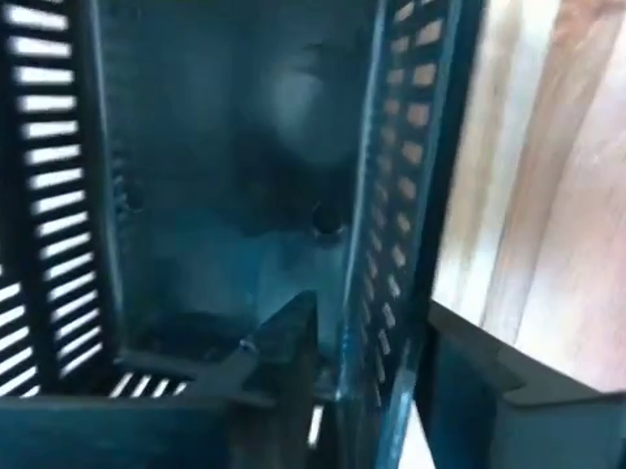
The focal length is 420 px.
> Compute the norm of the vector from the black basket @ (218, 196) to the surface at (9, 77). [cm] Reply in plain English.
About 5.9cm, straight-line.
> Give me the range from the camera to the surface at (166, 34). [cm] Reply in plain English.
That's 11.7cm.
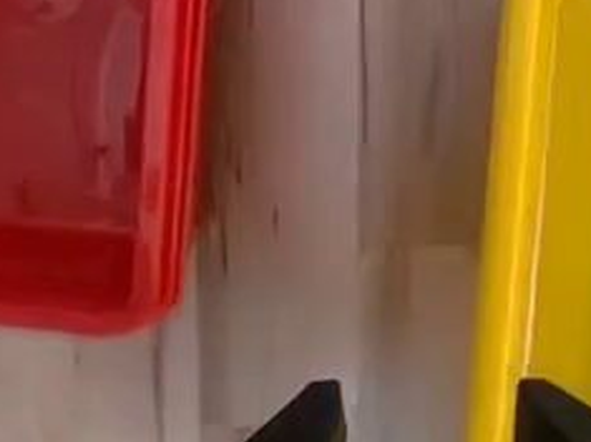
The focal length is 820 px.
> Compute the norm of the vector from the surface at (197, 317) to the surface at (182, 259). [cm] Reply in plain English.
About 5.2cm, straight-line.
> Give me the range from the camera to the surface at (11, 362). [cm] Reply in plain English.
That's 23.6cm.
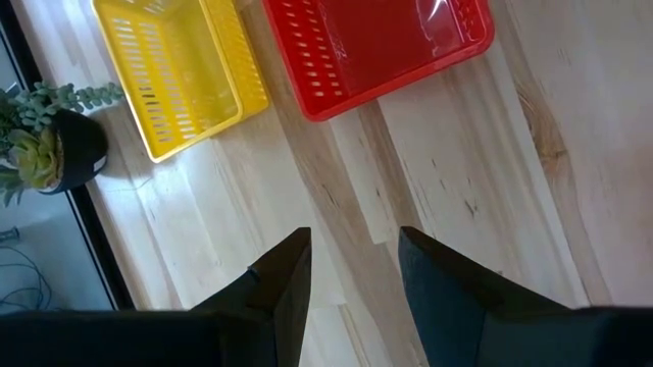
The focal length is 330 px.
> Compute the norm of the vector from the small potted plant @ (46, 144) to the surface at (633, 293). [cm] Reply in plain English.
About 51.7cm, straight-line.
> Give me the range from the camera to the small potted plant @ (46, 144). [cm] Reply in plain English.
That's 33.8cm.
